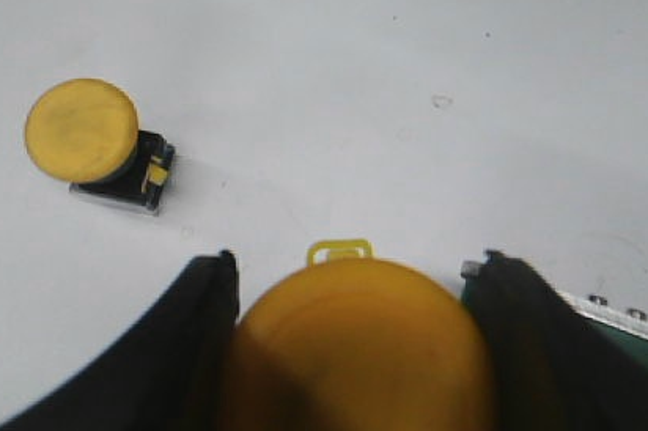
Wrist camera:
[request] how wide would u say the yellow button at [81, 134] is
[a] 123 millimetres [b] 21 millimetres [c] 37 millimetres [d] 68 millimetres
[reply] c
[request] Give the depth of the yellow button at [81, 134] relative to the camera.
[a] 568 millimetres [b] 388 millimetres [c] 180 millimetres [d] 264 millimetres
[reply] d
